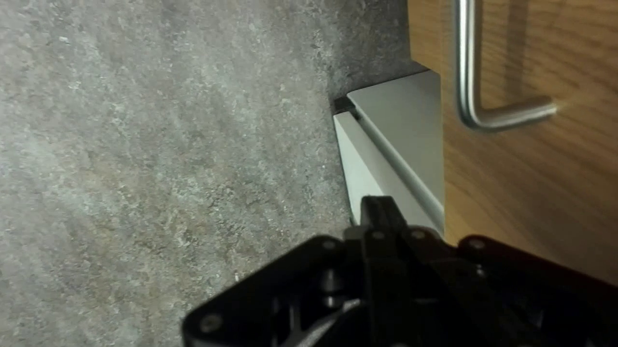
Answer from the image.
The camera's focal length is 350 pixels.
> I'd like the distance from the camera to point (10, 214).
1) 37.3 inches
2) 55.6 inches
1)
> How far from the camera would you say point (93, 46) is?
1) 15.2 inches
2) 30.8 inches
2)
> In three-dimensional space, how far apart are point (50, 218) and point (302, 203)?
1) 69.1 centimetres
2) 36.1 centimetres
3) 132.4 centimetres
1)
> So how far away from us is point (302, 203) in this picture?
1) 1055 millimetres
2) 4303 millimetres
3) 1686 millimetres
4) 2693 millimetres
1)
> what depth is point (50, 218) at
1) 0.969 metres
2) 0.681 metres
1)
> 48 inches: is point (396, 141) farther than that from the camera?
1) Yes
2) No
2)
